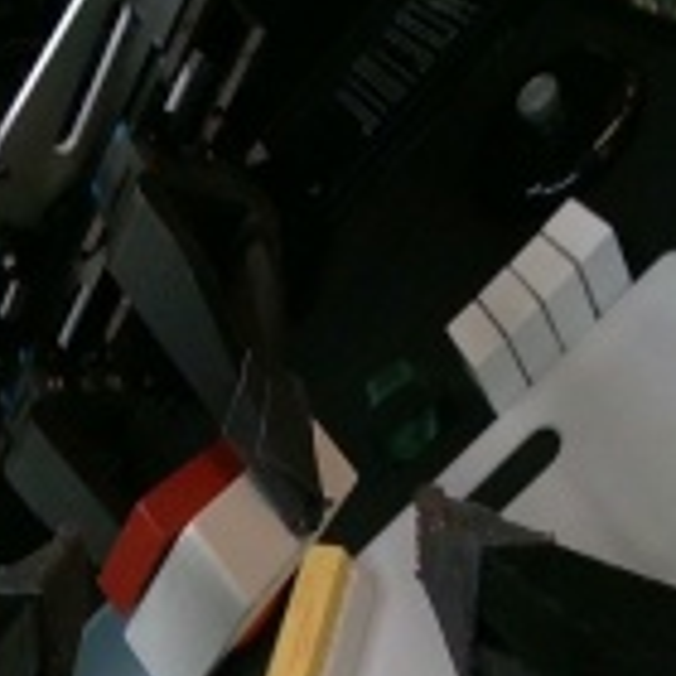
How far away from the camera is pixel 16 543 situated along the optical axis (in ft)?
2.44

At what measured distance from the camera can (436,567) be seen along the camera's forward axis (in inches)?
5.46

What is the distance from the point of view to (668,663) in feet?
0.28

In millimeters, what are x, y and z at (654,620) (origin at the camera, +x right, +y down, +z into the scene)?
(38, 26, 94)

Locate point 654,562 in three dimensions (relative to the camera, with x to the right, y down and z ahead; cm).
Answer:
(15.7, 8.5, 39.6)

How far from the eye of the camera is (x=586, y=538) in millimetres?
423

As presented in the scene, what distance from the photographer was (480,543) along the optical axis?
0.12 meters

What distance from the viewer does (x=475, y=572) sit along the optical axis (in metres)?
0.12

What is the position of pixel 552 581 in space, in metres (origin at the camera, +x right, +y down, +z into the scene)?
(0.029, 0.025, 0.106)

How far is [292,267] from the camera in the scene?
2.507ft

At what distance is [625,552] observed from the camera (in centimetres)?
40.8

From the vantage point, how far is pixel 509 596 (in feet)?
0.37
